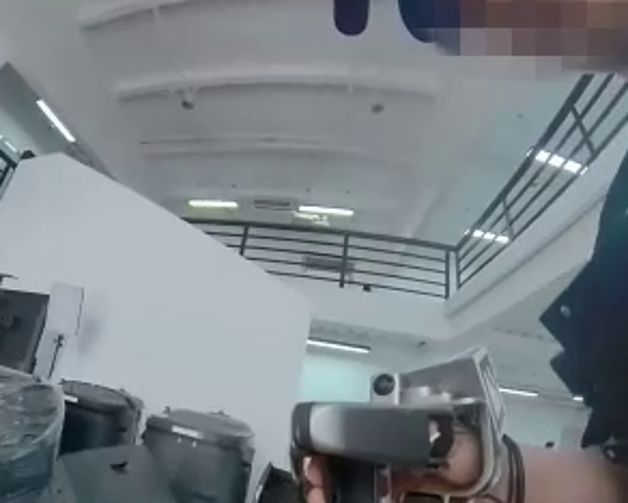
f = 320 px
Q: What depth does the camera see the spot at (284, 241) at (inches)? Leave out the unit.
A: 199.6
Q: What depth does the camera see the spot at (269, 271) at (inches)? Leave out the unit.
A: 193.5
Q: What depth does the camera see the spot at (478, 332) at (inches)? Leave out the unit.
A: 159.1
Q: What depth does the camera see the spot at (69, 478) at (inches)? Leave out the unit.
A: 23.0
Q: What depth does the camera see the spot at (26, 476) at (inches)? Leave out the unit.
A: 29.4
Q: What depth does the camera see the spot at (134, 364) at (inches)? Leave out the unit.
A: 94.9
